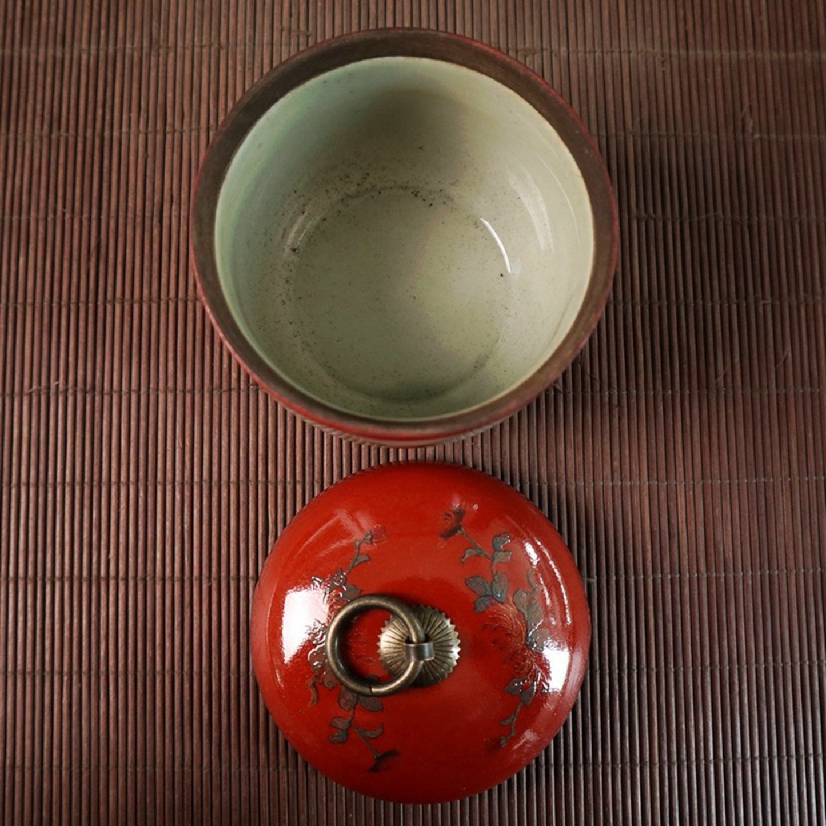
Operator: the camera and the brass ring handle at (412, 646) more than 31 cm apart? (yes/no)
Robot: No
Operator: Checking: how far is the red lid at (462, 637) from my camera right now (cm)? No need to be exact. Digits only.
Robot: 27
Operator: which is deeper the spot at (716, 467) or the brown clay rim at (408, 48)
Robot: spot at (716, 467)
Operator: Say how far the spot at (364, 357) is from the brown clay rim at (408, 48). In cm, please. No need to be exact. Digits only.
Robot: 8
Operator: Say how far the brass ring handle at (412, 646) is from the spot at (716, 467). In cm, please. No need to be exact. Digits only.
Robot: 12
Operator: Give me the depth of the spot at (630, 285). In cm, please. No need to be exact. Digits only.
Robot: 33
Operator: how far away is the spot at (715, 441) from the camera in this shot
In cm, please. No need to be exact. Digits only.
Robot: 33
